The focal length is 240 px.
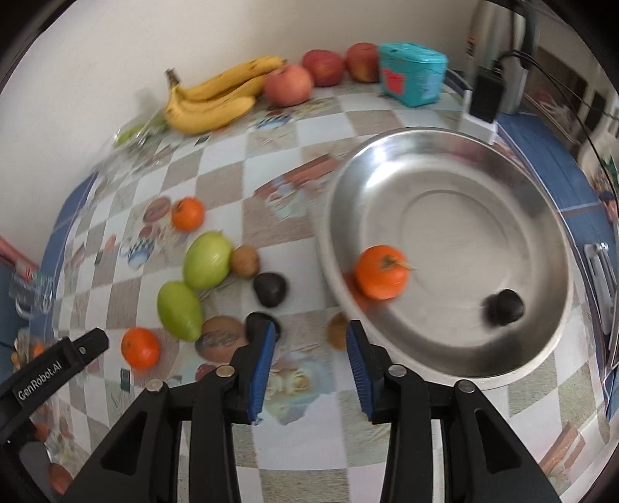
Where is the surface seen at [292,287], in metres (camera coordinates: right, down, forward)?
(-0.012, 0.017, 0.181)

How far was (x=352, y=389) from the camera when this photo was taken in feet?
0.471

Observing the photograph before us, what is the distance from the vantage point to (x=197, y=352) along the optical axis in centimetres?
17.3

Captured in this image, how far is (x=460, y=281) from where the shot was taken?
157 mm

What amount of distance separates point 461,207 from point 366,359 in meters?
0.178

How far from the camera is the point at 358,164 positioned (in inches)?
7.28

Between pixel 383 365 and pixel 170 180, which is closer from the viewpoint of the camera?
pixel 383 365

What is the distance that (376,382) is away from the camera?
0.071 metres

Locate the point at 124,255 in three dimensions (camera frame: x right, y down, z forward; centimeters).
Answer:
(-23.7, -1.4, 23.9)

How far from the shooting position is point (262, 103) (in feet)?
1.031

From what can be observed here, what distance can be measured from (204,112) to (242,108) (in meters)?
0.069

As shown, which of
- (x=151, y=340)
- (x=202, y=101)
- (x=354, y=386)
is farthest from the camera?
(x=202, y=101)

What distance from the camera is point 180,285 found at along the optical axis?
168 mm

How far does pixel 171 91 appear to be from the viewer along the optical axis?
27.5 centimetres

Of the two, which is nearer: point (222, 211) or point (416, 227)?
point (416, 227)

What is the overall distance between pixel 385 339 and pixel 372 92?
1.143 feet

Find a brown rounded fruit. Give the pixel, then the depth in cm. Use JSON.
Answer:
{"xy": [337, 331], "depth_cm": 14.3}

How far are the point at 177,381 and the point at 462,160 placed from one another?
34.1cm
